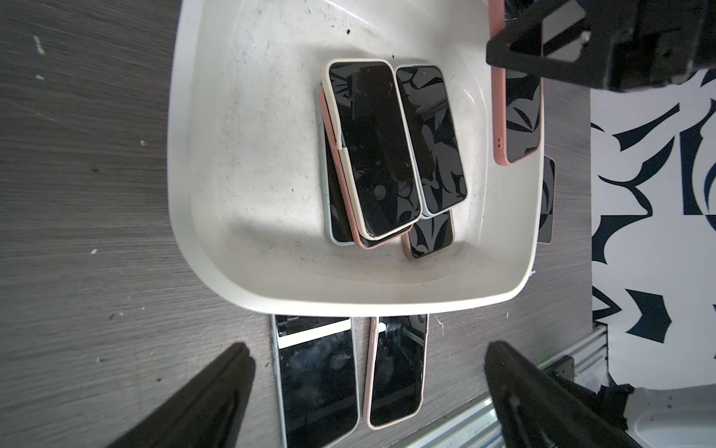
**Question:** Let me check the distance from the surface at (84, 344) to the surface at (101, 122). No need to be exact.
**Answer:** 13 centimetres

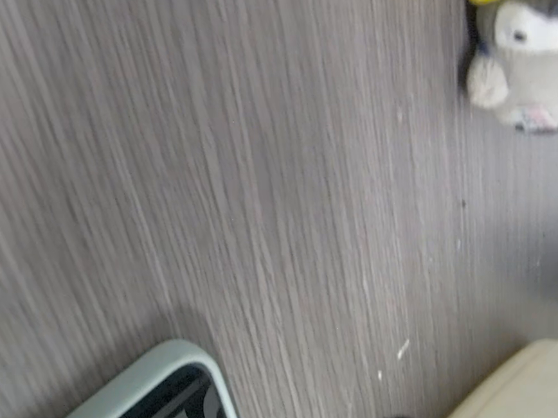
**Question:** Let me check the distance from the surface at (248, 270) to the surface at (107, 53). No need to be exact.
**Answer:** 7 centimetres

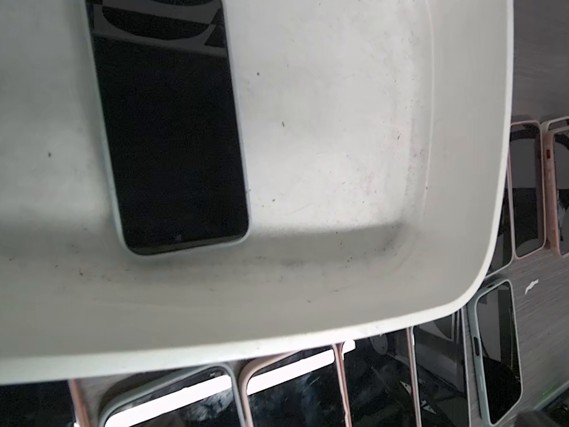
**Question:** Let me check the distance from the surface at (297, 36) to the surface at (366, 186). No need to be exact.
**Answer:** 11 centimetres

